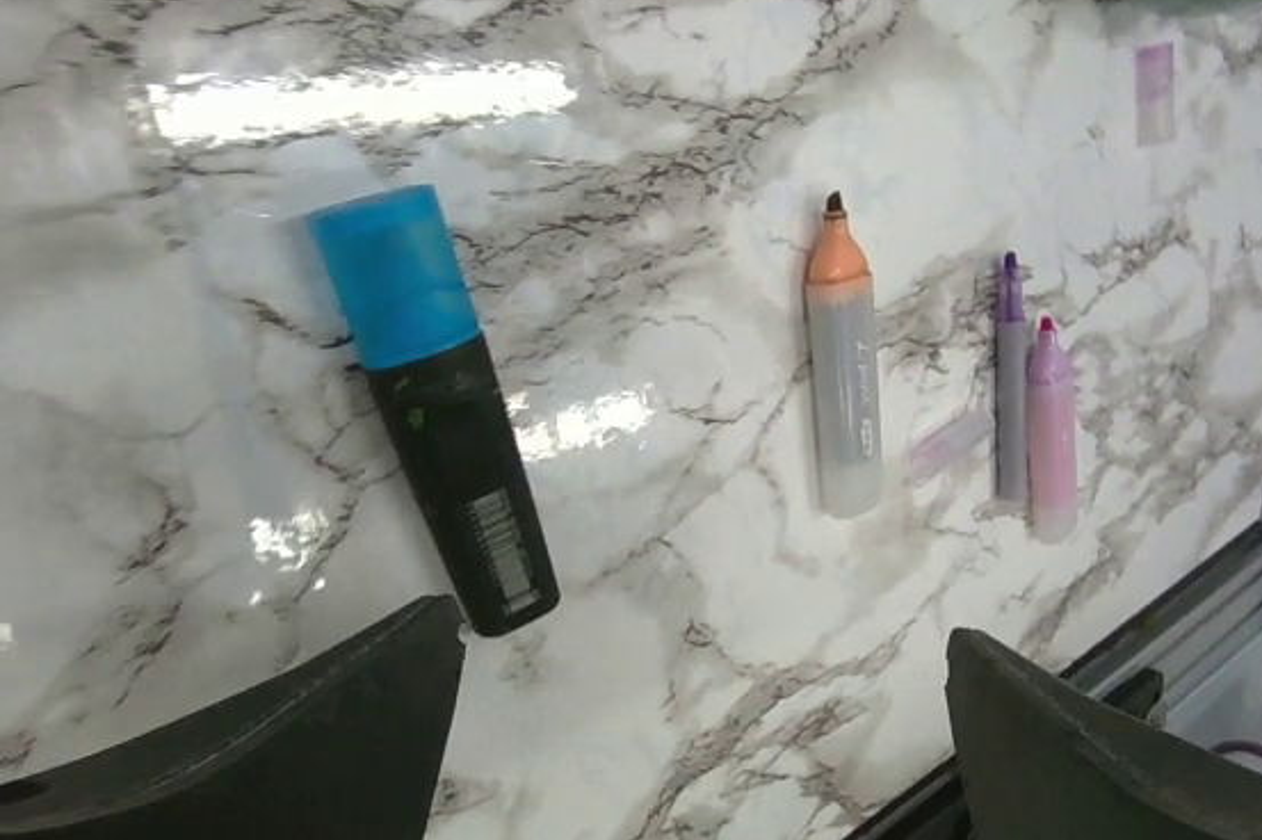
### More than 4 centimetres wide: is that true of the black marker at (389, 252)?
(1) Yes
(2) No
(2) No

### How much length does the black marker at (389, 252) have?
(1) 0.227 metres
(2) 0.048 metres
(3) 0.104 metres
(3) 0.104 metres

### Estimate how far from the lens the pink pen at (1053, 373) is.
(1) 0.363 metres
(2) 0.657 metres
(1) 0.363 metres

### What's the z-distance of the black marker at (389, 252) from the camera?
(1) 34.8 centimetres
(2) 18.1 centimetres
(2) 18.1 centimetres

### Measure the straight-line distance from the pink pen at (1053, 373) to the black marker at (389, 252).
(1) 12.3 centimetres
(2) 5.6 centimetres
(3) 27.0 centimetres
(3) 27.0 centimetres

